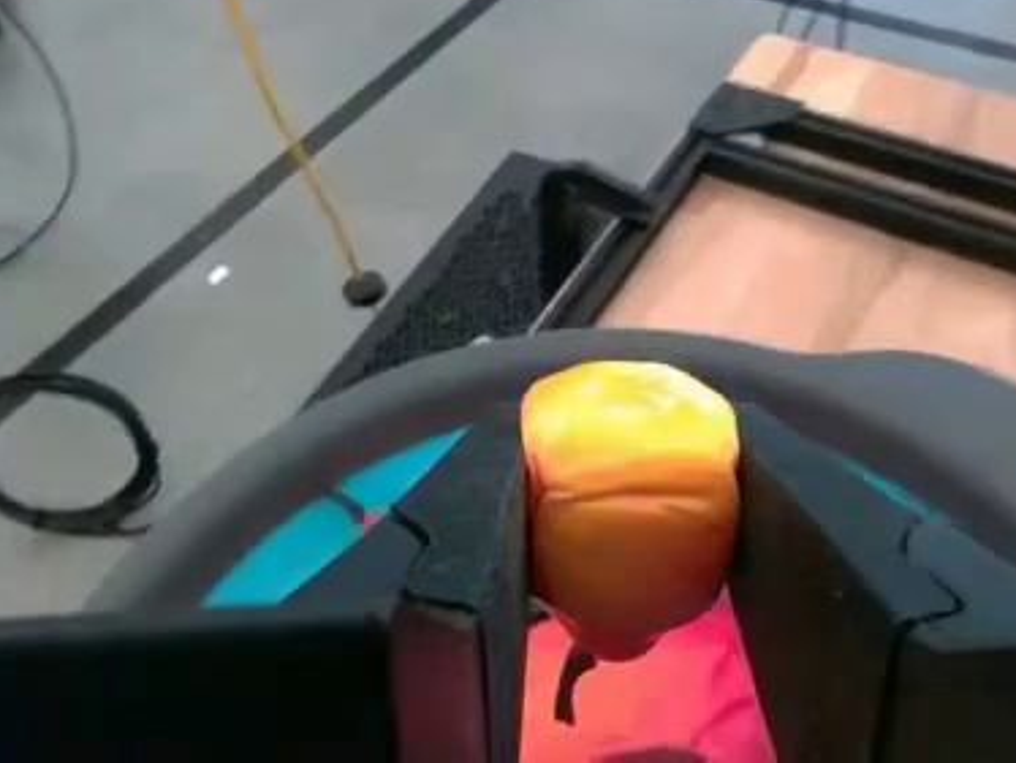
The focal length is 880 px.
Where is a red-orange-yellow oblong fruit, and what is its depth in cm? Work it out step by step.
Position in the image: (626, 422)
Edge pixels: (630, 362), (630, 655)
Size in pixels = 655 - 362 = 293 px
Physical size: about 3.2 cm
Distance = focal length * physical size / size in pixels = 880 * 3.2 / 293 = 9.6 cm
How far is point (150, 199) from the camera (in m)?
1.946
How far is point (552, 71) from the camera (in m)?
2.192
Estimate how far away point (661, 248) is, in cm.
53.9
